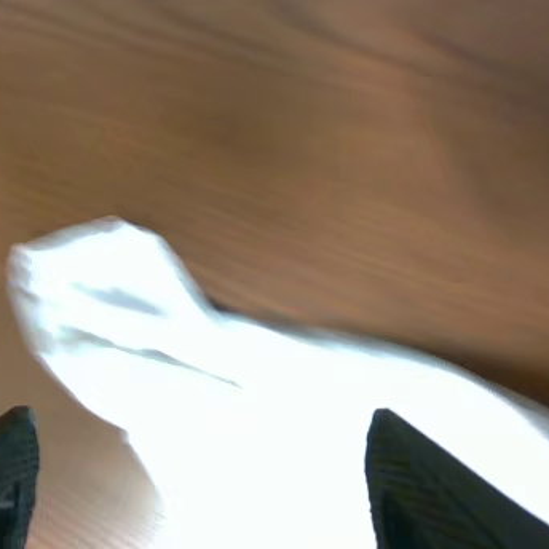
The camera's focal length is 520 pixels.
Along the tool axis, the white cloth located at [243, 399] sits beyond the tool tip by 7.5 in.
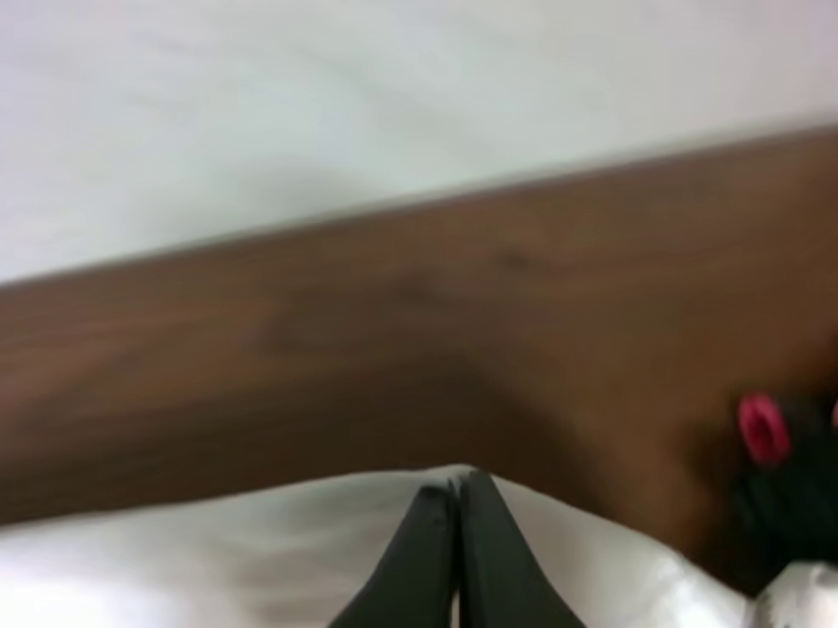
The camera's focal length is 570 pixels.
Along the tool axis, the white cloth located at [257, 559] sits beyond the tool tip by 3.6 in.
